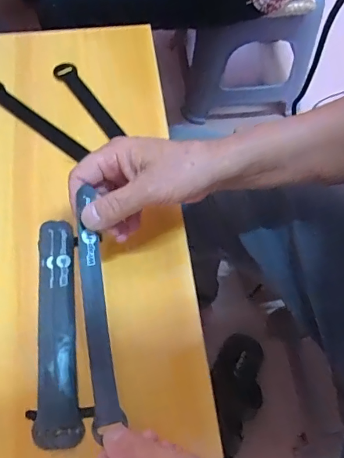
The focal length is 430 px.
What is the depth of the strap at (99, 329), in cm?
34.2
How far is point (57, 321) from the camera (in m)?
0.384
